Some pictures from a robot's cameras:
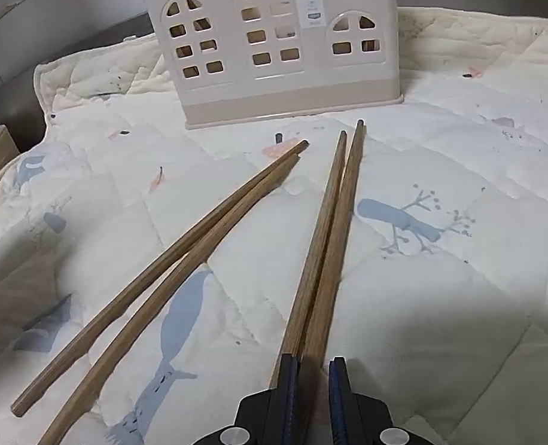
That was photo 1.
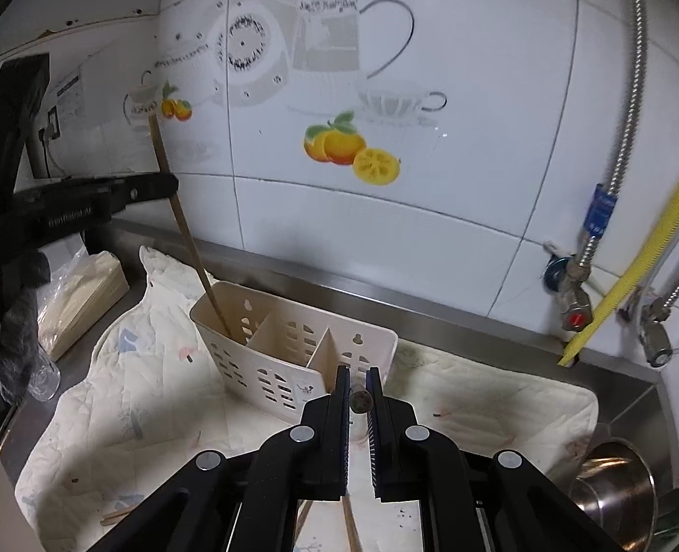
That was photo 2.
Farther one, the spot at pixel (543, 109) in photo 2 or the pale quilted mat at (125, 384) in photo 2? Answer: The pale quilted mat at (125, 384) in photo 2
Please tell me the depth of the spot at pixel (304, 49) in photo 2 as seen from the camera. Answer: About 8.8in
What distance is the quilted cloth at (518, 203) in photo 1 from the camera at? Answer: About 6.6in
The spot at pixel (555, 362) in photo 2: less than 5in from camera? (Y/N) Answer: N
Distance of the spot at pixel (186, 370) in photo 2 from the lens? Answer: About 14.7in
